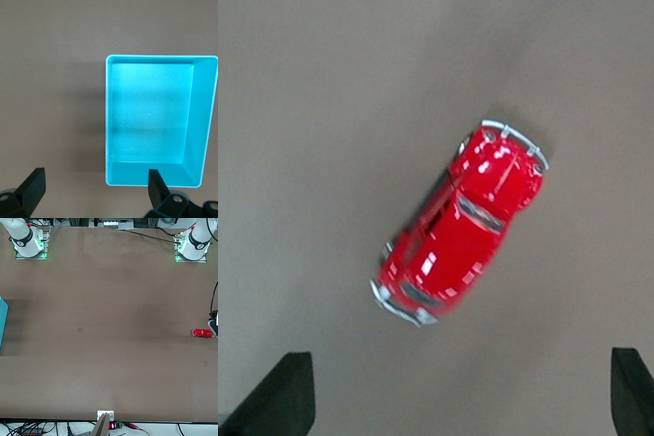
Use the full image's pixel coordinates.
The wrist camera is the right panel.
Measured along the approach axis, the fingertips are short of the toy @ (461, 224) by 8 centimeters.
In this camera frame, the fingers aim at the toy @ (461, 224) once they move up.
